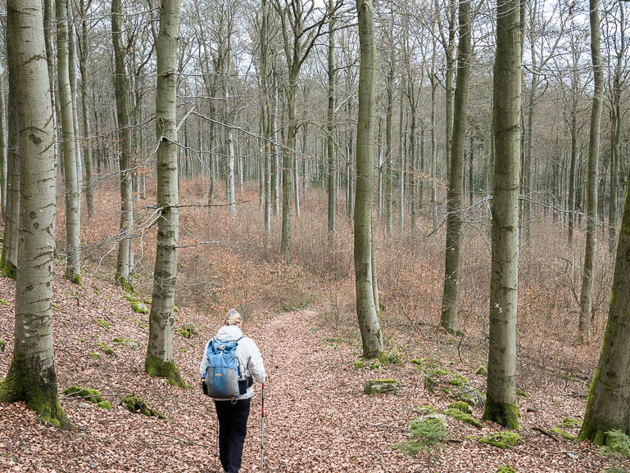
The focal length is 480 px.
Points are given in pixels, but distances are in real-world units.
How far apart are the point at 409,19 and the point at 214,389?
14288mm

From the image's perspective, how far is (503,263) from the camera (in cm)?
609

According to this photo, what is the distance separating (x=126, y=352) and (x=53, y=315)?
1.62 metres

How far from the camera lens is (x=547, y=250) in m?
18.5

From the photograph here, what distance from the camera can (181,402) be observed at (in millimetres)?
7622

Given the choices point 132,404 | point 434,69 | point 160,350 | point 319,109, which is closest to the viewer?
point 132,404

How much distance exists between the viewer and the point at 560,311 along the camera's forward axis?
15.2 metres

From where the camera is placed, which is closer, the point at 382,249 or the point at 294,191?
the point at 382,249

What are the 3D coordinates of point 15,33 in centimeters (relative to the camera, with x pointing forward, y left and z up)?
(503, 296, 202)

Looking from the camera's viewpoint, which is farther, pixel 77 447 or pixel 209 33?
pixel 209 33

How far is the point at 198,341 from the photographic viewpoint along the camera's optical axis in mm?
11802

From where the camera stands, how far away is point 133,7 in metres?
15.6

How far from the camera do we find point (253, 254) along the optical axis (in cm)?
1933

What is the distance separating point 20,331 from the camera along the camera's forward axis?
5286 mm

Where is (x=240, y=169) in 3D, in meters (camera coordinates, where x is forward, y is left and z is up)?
(33.35, 5.02, 4.56)

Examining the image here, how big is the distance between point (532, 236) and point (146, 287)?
17.5 meters

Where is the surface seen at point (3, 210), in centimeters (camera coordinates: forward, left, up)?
(1545, 945, 79)

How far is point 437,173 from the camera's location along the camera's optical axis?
32043mm

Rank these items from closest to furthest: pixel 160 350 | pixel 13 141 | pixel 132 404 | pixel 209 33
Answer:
1. pixel 132 404
2. pixel 160 350
3. pixel 13 141
4. pixel 209 33

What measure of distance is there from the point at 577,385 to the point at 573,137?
561 inches

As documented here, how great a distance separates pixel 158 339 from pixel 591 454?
6464mm

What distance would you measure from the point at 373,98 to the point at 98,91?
27263mm

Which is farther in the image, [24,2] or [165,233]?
[165,233]
